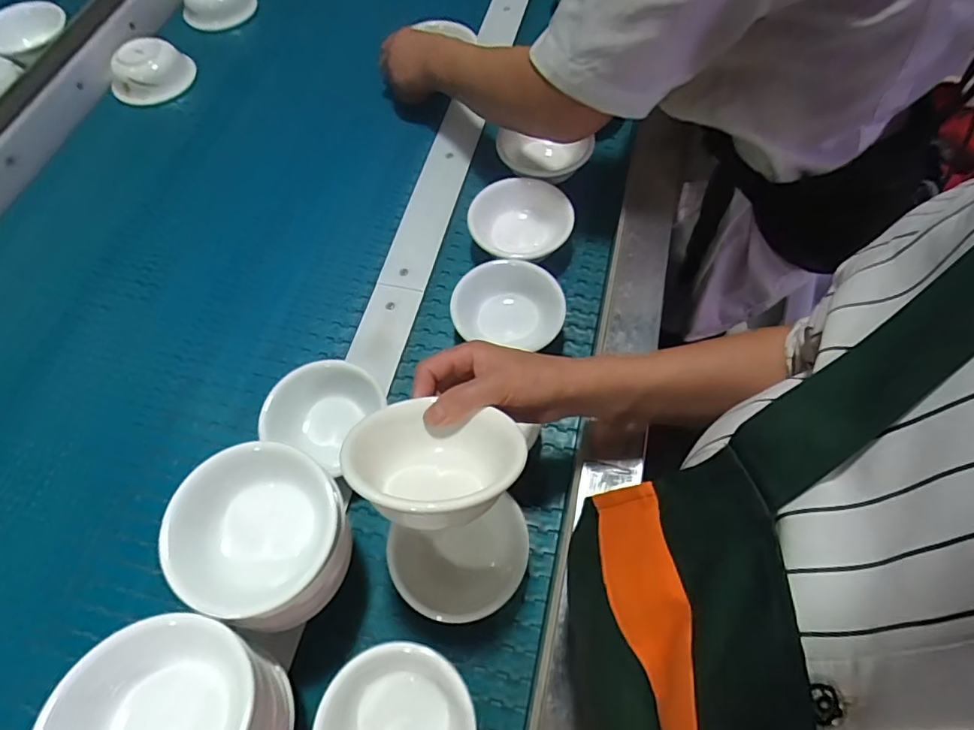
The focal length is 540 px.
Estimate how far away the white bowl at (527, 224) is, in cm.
60.8
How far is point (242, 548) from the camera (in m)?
0.350
